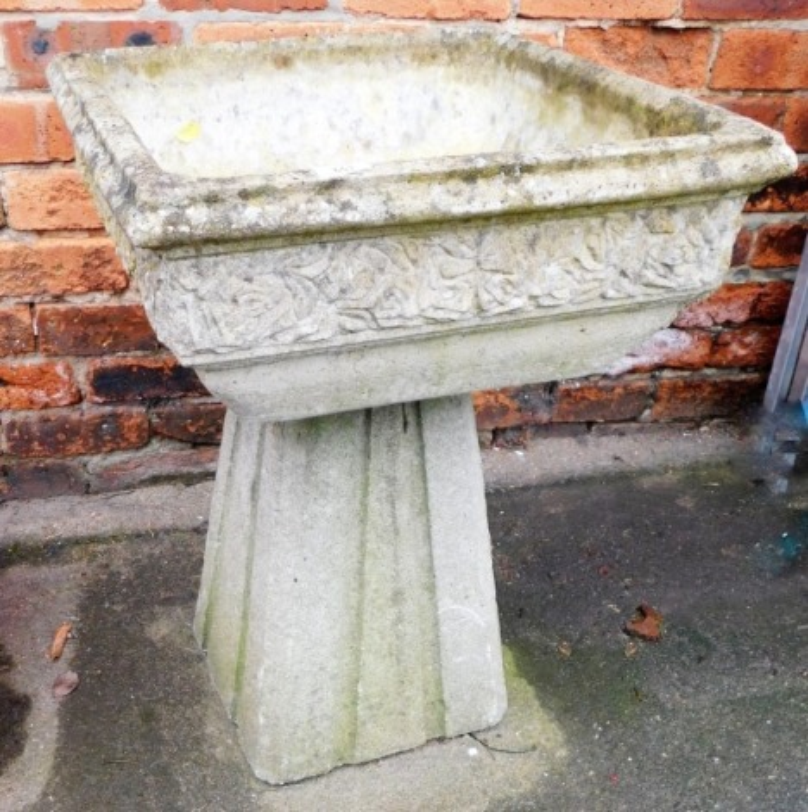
- Which has more distance from the camera: the planter rim lip at pixel <396, 182> or the tapering pedestal base at pixel <351, 584>?
(1) the tapering pedestal base
(2) the planter rim lip
- (1) the tapering pedestal base
- How far away does point <26, 63> sit from the point where this was shot?
(1) 1.0 m
(2) 0.6 m
(3) 1.8 m
- (3) 1.8 m
- depth of point <677, 477>
(1) 4.4 m
(2) 2.2 m
(3) 3.1 m
(4) 6.4 m
- (2) 2.2 m
- If I'm looking through this camera, how far away is point <505, 541>?
(1) 3.9 m
(2) 2.0 m
(3) 14.6 m
(4) 7.5 m
- (2) 2.0 m
- Checking: how far is point <303, 322> from my camera right now?
(1) 1.2 m
(2) 5.0 m
(3) 2.5 m
(4) 10.2 m
- (1) 1.2 m
- Distance between the planter rim lip at pixel <396, 182> and point <677, 477> please
(1) 4.6 m
(2) 1.1 m
(3) 2.8 m
(4) 1.8 m
- (2) 1.1 m
- For the log: distance between the tapering pedestal base at pixel <351, 584> and point <26, 63>?
(1) 0.4 m
(2) 0.7 m
- (2) 0.7 m
